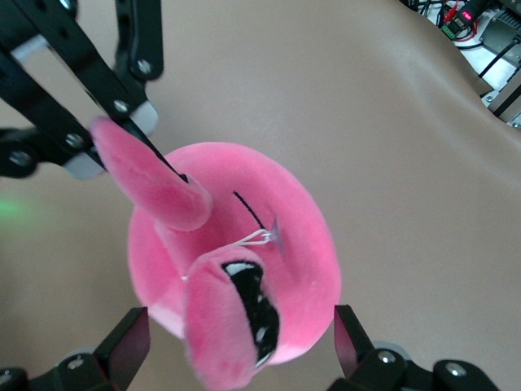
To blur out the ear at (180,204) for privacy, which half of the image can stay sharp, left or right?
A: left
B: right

B

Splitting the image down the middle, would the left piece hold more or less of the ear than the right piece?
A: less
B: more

B

